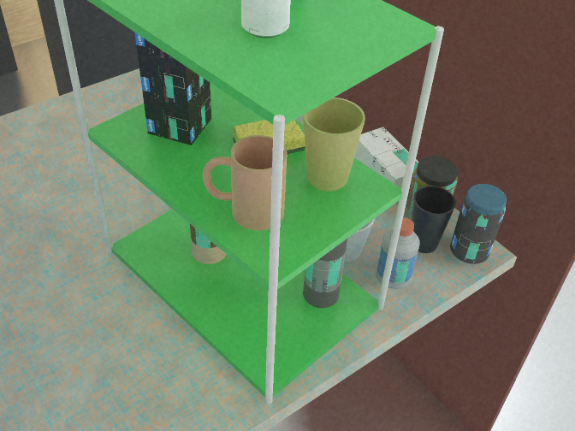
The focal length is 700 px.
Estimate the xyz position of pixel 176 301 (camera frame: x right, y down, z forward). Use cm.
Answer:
(-17.9, 13.9, 113.6)

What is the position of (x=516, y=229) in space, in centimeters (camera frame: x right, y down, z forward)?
(50.1, 3.1, 153.5)

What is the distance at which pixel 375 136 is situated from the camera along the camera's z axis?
1.369 meters

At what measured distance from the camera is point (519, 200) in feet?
4.892

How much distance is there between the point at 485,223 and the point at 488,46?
1.399 ft

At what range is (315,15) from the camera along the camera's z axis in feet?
2.640

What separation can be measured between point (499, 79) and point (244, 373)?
0.787 metres

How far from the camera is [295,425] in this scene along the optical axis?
2020 mm

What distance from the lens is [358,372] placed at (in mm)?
2154

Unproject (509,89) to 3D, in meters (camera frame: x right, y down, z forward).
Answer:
(0.440, -0.250, 1.391)

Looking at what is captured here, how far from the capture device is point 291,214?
36.65 inches

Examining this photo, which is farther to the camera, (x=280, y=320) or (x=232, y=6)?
(x=280, y=320)

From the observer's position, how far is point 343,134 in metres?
0.883

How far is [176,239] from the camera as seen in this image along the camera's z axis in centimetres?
123.2

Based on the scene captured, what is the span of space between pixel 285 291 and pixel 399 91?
2.329 ft

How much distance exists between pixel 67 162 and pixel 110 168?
0.088 m

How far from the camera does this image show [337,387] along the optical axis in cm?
211.3

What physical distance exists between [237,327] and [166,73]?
0.408 m

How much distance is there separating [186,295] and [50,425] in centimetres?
28.1

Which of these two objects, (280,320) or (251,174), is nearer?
(251,174)

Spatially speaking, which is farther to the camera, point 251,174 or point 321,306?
point 321,306
